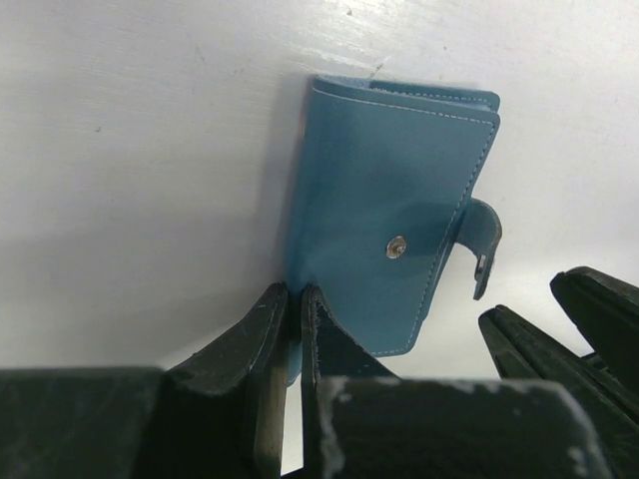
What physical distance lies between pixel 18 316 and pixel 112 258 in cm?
2.7

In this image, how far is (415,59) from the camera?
0.137 meters

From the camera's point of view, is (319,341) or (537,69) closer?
(319,341)

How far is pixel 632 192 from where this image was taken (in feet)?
0.908

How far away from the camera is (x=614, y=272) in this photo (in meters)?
0.330

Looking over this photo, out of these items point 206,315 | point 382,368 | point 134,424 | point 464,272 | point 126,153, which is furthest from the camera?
point 464,272

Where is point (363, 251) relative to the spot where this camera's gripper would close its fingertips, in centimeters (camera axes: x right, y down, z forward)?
(2.3, -1.4, 0.3)

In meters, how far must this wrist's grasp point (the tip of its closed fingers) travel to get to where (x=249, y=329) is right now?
0.050

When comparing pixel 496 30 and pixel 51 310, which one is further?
pixel 496 30

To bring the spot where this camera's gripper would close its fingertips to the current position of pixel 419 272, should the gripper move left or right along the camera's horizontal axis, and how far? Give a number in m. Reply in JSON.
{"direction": "right", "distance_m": 0.047}

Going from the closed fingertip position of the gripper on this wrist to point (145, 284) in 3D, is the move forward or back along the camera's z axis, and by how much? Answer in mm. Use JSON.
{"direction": "back", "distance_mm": 26}

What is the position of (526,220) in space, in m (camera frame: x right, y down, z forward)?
(0.106, -0.010, 0.223)

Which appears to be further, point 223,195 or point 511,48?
point 511,48

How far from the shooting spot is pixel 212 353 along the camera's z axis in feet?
0.280

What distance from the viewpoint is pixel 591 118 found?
210 mm

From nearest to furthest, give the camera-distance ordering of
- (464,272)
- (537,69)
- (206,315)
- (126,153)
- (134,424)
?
1. (134,424)
2. (126,153)
3. (206,315)
4. (537,69)
5. (464,272)

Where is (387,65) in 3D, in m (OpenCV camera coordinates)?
(0.021, -0.053, 0.132)

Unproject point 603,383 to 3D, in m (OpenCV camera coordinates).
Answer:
(0.062, 0.032, 0.094)

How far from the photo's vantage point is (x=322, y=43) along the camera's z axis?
0.387 feet

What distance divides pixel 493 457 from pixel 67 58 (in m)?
0.102

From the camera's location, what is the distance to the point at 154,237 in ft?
0.386

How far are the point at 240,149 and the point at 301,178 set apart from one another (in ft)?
0.070

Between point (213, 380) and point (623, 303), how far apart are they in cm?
10.4

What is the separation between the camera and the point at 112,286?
11.8 centimetres

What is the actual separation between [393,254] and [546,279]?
6.28 inches

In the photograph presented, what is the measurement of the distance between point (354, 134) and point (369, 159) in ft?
0.034

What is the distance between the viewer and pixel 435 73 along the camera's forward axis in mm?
144
